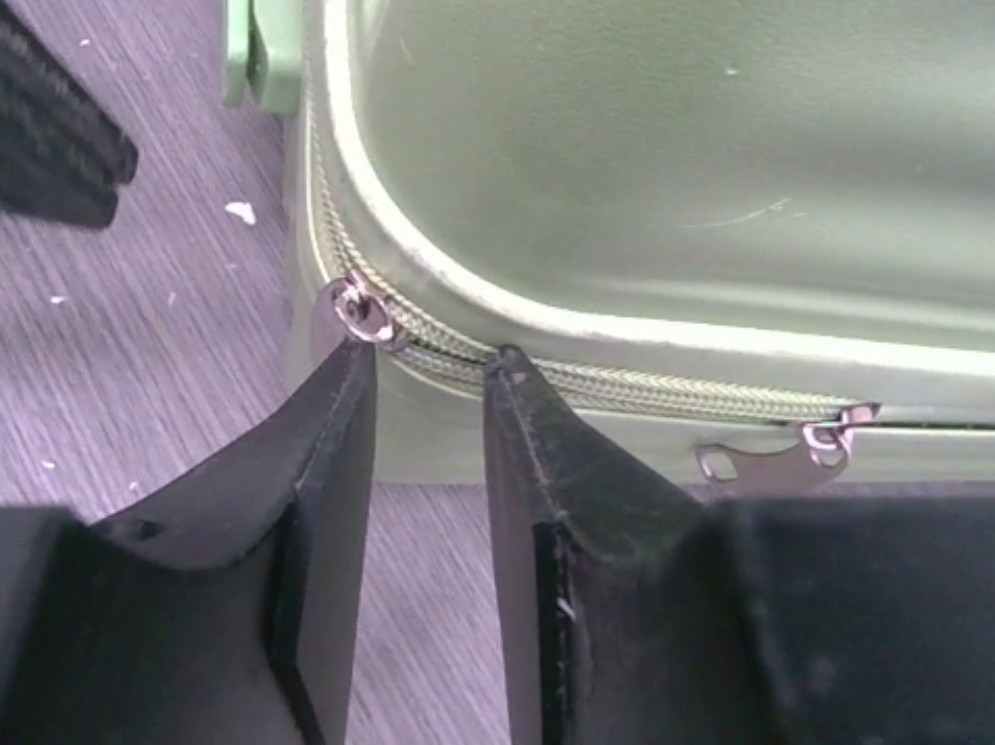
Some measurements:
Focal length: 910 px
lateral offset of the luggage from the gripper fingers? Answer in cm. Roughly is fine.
4 cm right

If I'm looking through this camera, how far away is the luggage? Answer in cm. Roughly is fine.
roughly 10 cm

